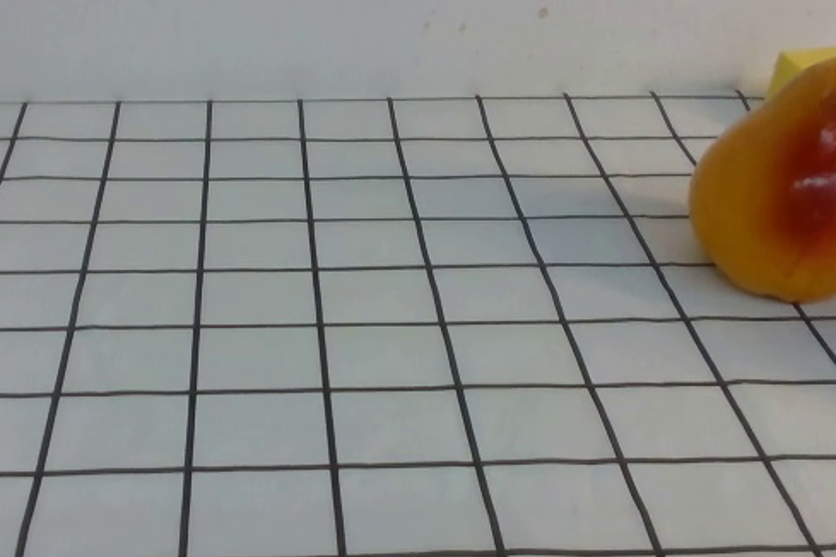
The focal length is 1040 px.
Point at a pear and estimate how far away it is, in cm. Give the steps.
Position in the image: (792, 195)
Edge pixels: (777, 91), (777, 298)
Size in the image = 298 - 91 = 207 px
Real size ≈ 8.5 cm
Distance from the camera = focal length * real size / size in the image = 1040 * 8.5 / 207 = 42.7 cm
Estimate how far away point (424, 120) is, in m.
0.58
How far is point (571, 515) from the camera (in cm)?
35.2
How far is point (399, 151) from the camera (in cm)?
55.9
